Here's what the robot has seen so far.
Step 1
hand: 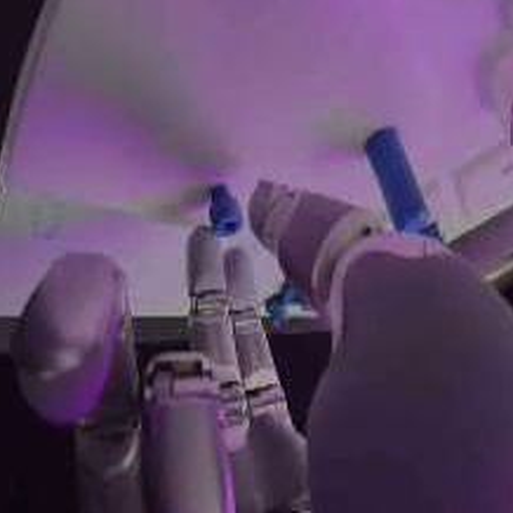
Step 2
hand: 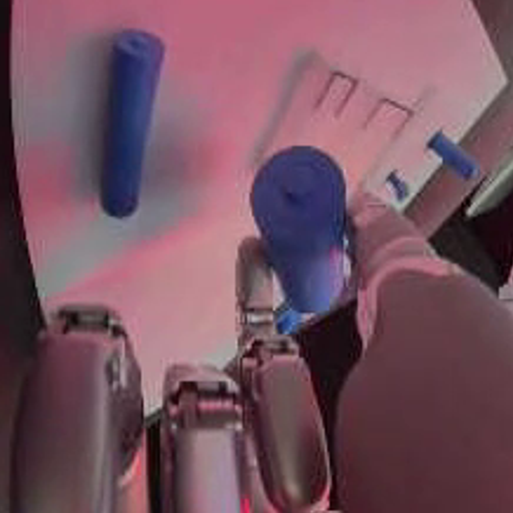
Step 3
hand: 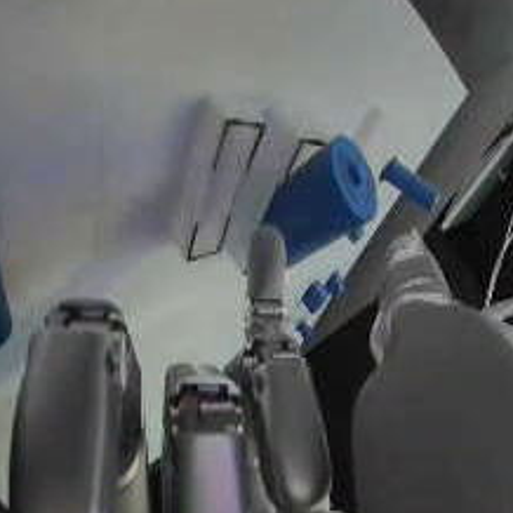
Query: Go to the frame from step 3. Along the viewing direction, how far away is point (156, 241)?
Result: About 0.139 meters.
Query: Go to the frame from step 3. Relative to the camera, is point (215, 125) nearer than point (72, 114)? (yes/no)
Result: no
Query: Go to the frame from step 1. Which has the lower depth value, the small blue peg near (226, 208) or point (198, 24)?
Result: Point (198, 24) is the nearer one.
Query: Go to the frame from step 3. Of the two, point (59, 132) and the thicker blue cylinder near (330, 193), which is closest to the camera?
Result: It's point (59, 132).
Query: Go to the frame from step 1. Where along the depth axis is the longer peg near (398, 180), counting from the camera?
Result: I'd estimate 0.119 meters.
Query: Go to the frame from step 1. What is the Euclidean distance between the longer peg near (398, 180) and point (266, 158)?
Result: approx 0.058 meters
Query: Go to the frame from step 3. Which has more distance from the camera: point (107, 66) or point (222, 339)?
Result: Point (222, 339), it's more distant.
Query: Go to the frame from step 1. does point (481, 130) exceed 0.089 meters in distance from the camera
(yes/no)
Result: yes
